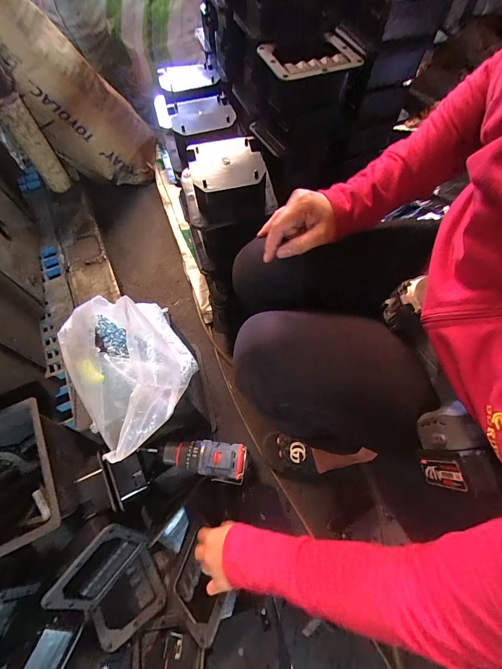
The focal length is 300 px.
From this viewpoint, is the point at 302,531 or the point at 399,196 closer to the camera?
the point at 399,196

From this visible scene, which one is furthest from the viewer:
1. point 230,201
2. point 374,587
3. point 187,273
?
point 187,273

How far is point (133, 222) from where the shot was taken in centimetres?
136.1

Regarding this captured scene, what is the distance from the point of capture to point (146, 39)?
5.942ft

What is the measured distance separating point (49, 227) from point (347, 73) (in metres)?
0.958

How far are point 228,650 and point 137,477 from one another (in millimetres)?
327

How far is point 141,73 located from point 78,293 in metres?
2.117

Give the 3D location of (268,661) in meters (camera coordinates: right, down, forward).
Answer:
(0.030, 0.554, 0.514)

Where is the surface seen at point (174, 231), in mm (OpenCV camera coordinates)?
(-260, -354, 1039)

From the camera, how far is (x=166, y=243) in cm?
110.1

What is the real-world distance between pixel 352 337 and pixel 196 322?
1.858 ft

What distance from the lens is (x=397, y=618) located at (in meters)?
0.286

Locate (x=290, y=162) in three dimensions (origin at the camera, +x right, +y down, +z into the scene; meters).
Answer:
(0.087, -0.377, 0.668)

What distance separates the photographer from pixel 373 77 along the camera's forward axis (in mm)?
550

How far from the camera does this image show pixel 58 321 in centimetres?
83.9

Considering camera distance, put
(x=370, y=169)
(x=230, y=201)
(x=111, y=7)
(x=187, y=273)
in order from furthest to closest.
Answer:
(x=111, y=7), (x=187, y=273), (x=230, y=201), (x=370, y=169)

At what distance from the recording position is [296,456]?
691mm

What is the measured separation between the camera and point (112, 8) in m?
1.531

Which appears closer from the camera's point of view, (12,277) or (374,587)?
(374,587)

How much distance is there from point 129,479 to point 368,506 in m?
0.505

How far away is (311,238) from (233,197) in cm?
16.5

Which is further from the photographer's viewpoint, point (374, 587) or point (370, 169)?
point (370, 169)

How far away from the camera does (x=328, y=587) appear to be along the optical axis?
1.106 feet
